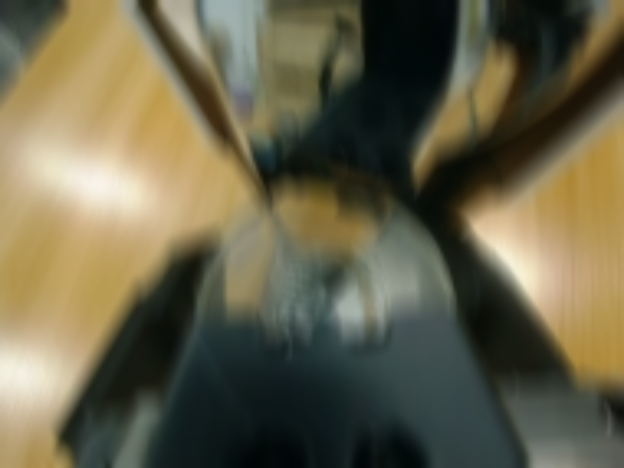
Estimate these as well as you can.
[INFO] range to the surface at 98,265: 21.0 cm
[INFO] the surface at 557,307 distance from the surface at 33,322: 35.5 cm
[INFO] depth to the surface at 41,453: 17.5 cm
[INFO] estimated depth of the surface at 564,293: 18.6 cm
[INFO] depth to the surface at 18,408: 18.4 cm
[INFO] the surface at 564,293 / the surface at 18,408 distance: 36.8 cm
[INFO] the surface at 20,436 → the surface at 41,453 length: 2.0 cm
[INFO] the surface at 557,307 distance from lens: 18.4 cm
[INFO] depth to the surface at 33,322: 20.0 cm
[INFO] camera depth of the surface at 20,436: 17.8 cm
